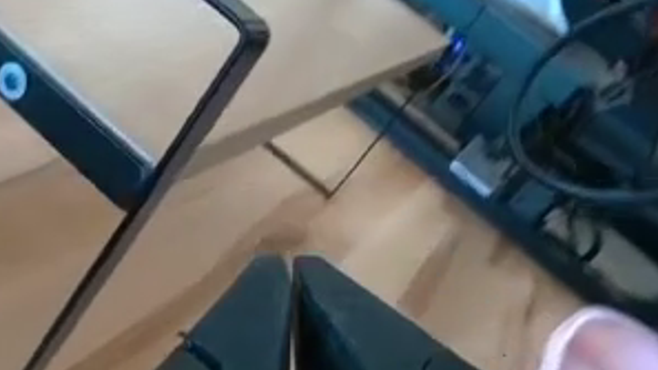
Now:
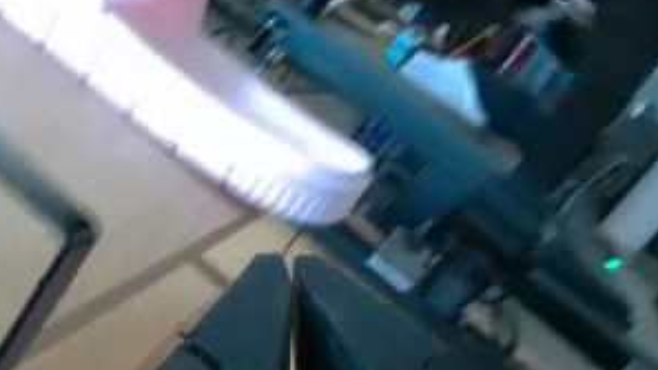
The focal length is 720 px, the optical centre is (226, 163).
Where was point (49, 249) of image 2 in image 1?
[192, 80]
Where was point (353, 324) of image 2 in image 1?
on the gripper
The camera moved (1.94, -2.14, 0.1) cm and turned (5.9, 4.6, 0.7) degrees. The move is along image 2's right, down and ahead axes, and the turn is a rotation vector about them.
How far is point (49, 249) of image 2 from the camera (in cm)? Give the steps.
Same point in image 1: (192, 80)
Lens distortion: small
Without the rotation = (192, 80) rotated by (-5.9, -4.6, -0.7) degrees = (134, 155)
Disparity in y = 155 - 249 = -94 px
Pixels from centre = 155 - 163 = -8 px
Depth = (focal length * move down - pixels from centre * move ahead) / disparity = (720 * (-2.14) - (-8) * 0.1) / (-94) = (-1540.8 - (-0.8)) / (-94) = -1540 / (-94) = 16.4 cm
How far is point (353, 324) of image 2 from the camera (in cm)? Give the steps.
Same point in image 1: it moves with the camera, so can't triangulate
Depth ≈ 8.0 cm
